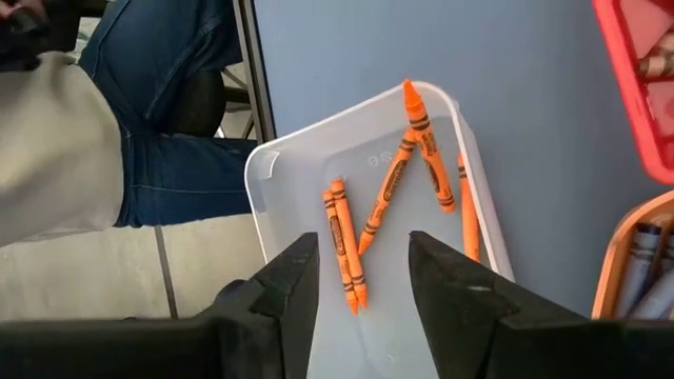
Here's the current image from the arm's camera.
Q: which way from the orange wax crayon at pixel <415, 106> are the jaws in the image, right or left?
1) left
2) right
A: 1
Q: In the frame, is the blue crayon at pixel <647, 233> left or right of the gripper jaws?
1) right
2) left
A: 1
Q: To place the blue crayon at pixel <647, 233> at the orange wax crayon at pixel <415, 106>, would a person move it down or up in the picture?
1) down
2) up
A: 2
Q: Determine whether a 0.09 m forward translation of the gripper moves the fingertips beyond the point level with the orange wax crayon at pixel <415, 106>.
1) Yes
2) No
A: 1
